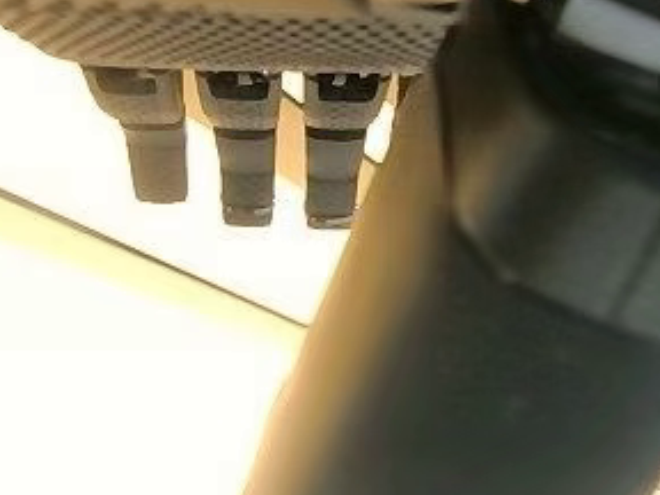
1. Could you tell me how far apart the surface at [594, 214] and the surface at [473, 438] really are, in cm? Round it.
about 2 cm
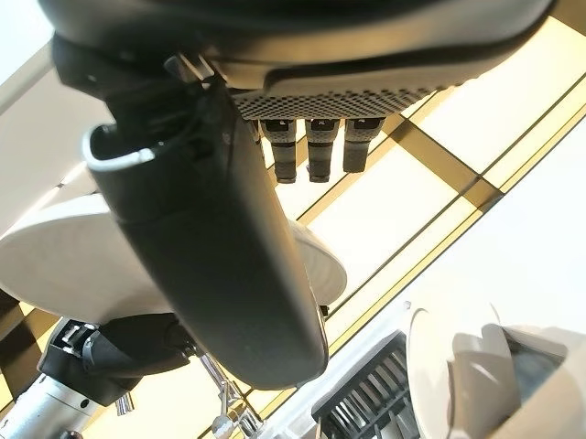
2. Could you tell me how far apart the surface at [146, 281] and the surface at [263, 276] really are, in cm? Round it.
about 15 cm
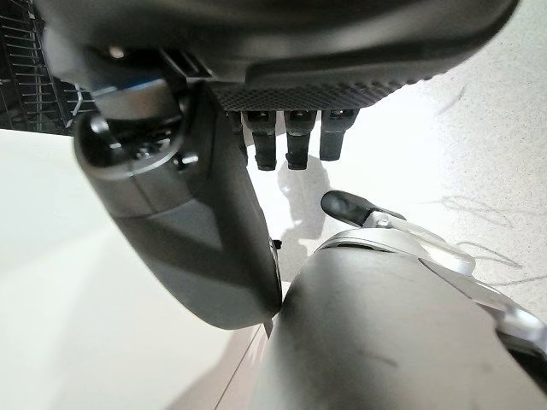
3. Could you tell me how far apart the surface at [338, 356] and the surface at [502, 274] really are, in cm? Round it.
about 78 cm
